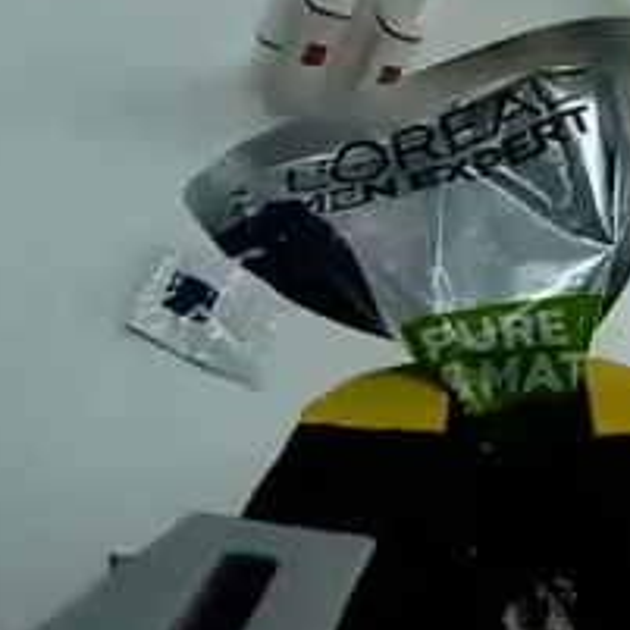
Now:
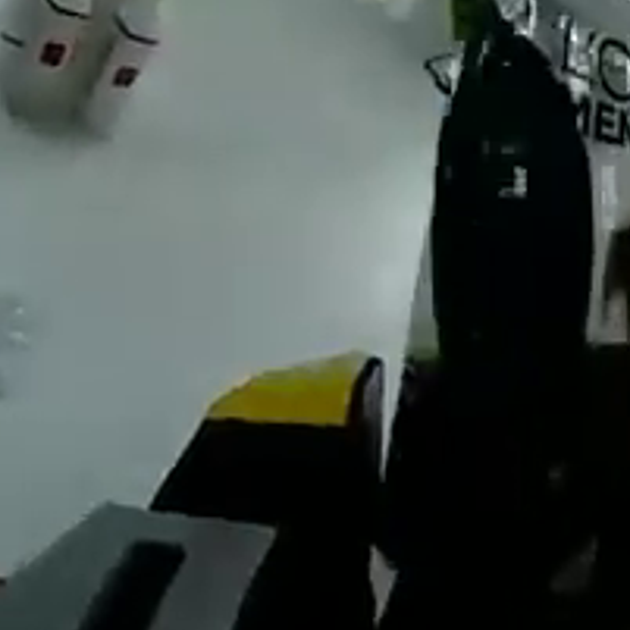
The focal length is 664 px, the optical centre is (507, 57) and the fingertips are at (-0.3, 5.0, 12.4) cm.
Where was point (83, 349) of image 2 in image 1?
[339, 343]
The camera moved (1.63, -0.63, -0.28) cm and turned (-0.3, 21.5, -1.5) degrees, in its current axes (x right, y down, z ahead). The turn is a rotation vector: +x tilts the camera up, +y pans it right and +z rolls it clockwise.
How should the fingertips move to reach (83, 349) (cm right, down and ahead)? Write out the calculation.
In image 1: (339, 343)
Lens distortion: too large to triangulate
Estimated depth: about 23.3 cm
Right of the camera: about -19.1 cm
Down from the camera: about 13.2 cm
From the fingertips = (right, down, depth) - fingertips = (-19.1, 13.2, 23.3) - (-0.3, 5.0, 12.4) = (-18.8, 8.2, 10.9) cm
Is that point where the fingertips would close? no
